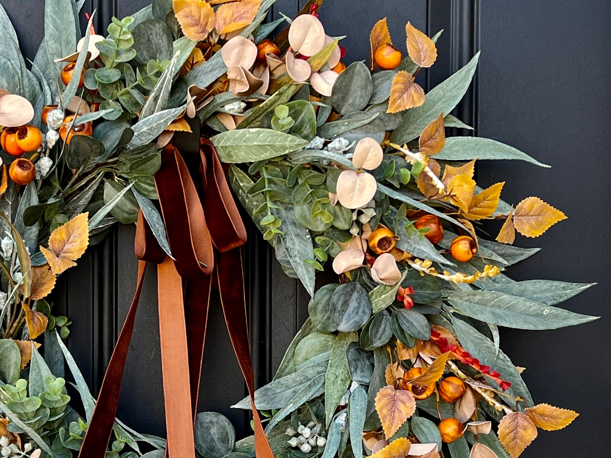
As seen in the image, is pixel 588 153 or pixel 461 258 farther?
pixel 588 153

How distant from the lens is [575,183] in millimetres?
1026

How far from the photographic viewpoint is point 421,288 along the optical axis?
35.6 inches

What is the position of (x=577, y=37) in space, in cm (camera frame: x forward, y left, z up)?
(105, -30, 21)

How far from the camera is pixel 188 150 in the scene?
91cm

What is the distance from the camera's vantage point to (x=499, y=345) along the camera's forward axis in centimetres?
95

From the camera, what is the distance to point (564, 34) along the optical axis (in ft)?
3.43

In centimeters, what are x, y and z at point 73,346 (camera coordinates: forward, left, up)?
(92, 26, -13)

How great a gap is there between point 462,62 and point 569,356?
351mm

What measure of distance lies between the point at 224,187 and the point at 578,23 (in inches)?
17.8

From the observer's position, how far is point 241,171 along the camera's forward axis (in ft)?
2.99

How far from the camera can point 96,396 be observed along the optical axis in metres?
0.91

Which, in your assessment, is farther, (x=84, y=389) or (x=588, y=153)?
(x=588, y=153)

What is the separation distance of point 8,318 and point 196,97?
295 mm

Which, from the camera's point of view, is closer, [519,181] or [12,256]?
[12,256]

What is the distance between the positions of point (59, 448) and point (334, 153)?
409mm

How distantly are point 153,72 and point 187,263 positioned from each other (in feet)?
0.67

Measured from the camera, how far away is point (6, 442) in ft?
2.67

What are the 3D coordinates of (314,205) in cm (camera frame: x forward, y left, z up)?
(89, -1, 2)

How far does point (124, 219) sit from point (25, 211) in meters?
0.11

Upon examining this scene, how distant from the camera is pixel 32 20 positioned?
3.14 ft
